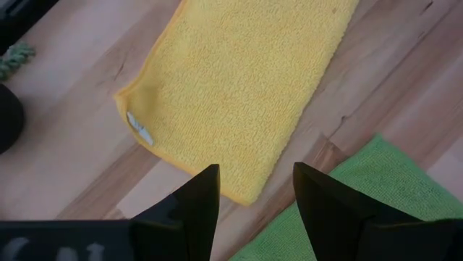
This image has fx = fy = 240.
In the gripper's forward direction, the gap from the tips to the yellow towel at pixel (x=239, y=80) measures 13.2 cm.
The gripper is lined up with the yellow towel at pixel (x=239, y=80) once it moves 0.5 cm to the left and 2.6 cm up.
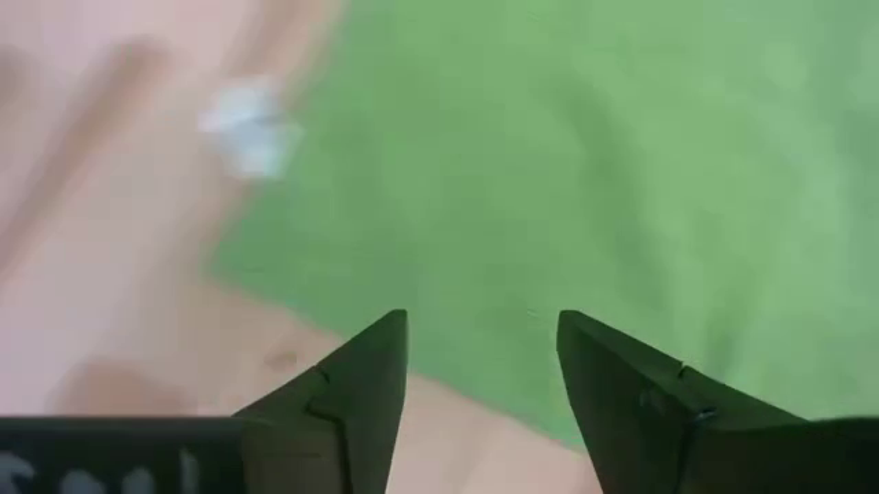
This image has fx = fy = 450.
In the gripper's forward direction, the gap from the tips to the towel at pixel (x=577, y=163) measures 8.3 cm.
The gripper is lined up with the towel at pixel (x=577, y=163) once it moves 4.4 cm to the right and 2.5 cm up.
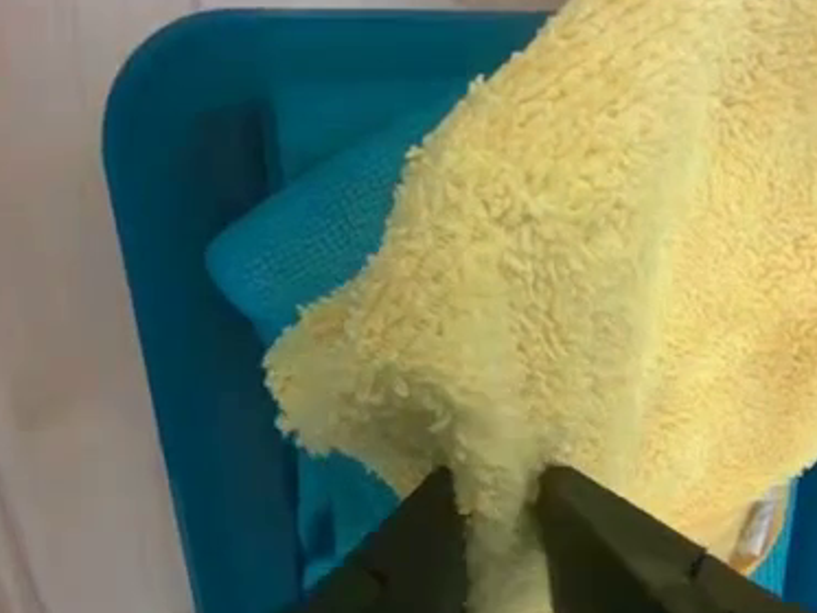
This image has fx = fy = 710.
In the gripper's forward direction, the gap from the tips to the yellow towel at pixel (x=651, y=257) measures 0.7 cm.
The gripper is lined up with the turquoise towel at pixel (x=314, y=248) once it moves 3.5 cm to the left and 2.7 cm up.
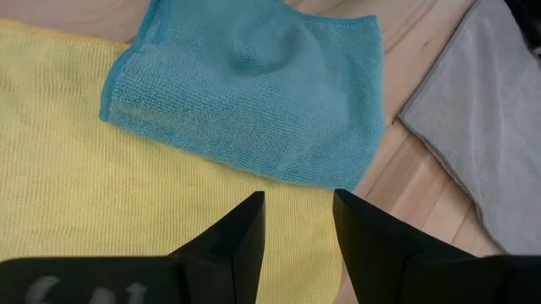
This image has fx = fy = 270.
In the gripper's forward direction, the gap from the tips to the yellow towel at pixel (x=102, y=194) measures 6.1 cm.
